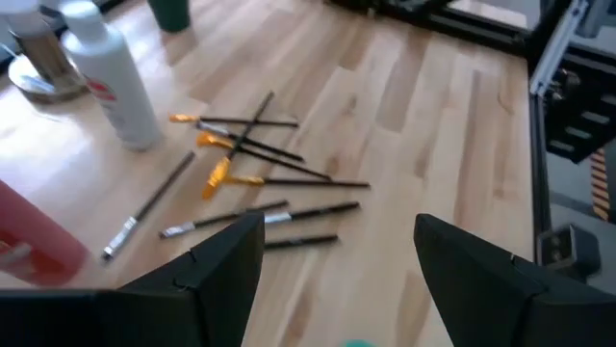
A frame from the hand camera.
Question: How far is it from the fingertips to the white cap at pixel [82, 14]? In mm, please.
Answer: 295mm from the fingertips.

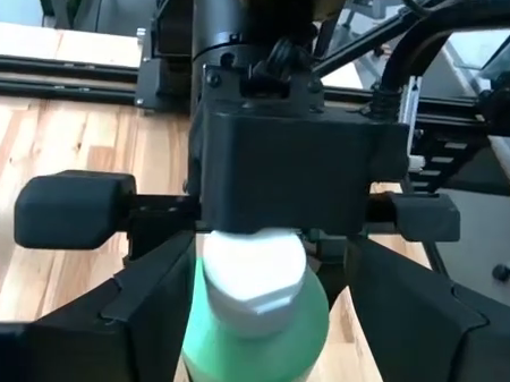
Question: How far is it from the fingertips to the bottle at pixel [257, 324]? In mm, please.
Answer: 23mm from the fingertips.

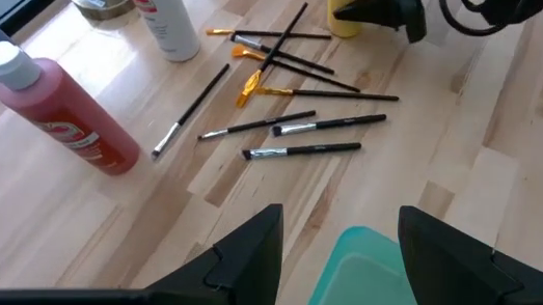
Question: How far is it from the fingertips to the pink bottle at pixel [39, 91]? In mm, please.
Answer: 272mm from the fingertips.

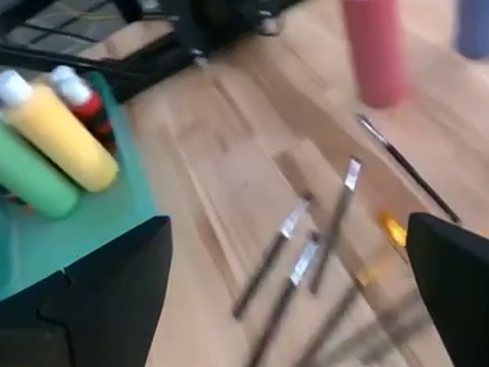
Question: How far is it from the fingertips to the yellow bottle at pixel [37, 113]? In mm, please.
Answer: 381mm from the fingertips.

